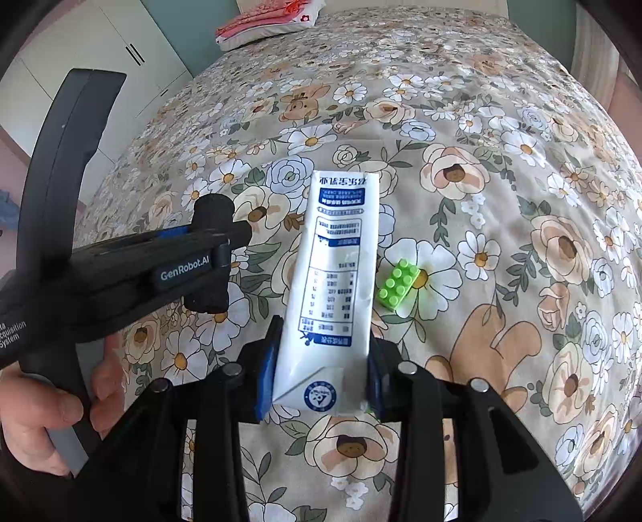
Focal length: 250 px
Operator: Which one is closer up, the green toy brick at (x=397, y=283) or the white milk carton at (x=337, y=264)?
Robot: The white milk carton sits closer.
Operator: Which one is closer up, the surface at (x=175, y=392) or the surface at (x=412, y=301)?
Robot: The surface at (x=175, y=392) sits closer.
Operator: Which one is closer up, the surface at (x=271, y=112) or the surface at (x=197, y=407)?
Robot: The surface at (x=197, y=407) sits closer.
Operator: Which one is closer up, the surface at (x=338, y=273) or the surface at (x=153, y=342)?
Robot: The surface at (x=338, y=273) sits closer.
Operator: How far does the surface at (x=133, y=112) lie from the point of view of this shot?
Robot: 1318 millimetres, roughly.
Operator: Based on this photo, what's the distance between the surface at (x=197, y=407) and the white milk carton at (x=337, y=264)?
Robot: The distance is about 81 millimetres.
Operator: So how far is the green toy brick at (x=397, y=283) from the surface at (x=412, y=301)?
Robot: Just about 24 millimetres.
